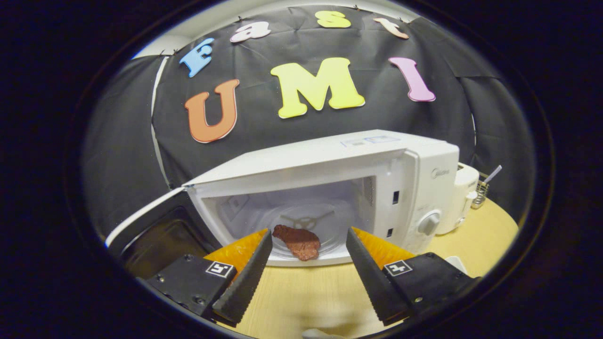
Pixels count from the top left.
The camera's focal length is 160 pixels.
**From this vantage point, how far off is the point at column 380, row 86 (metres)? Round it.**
Approximately 0.48 metres.

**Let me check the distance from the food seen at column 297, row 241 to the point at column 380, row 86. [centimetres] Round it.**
Approximately 71 centimetres.

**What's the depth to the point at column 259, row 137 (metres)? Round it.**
Approximately 0.57 metres.

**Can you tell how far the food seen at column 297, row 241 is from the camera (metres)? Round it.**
Approximately 0.29 metres.

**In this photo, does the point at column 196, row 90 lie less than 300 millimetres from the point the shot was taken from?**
No.

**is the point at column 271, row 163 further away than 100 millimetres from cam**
Yes.

